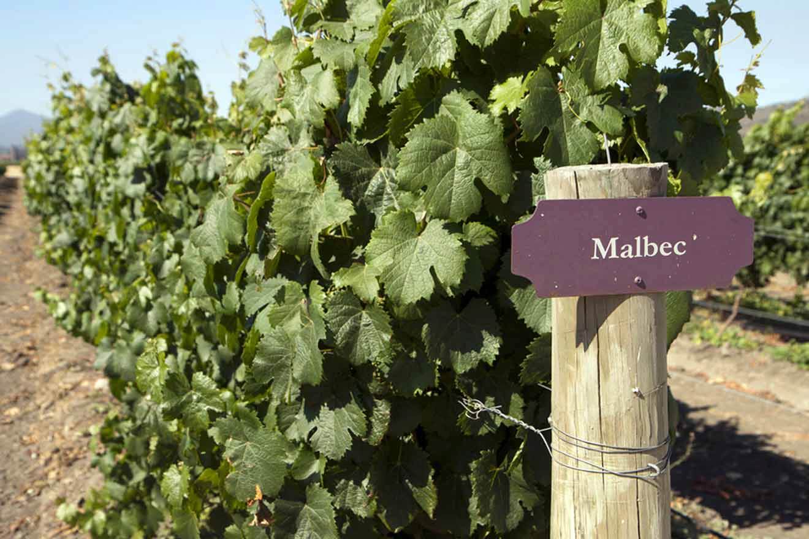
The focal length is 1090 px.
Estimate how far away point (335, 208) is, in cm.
135.4
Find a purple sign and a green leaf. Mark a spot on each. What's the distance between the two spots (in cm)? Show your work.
Purple sign: at (631, 245), depth: about 110.2 cm
Green leaf: at (455, 160), depth: about 126.8 cm
Offset in the image plane: about 19.9 cm
Depth offset = 126.8 - 110.2 = 16.6 cm
Distance = sqrt(offset in the image plane^2 + depth offset^2) = sqrt(19.9^2 + 16.6^2) = 25.9 cm
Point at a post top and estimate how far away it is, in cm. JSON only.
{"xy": [611, 166], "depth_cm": 110.4}
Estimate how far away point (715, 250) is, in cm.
113.3
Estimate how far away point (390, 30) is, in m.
1.307
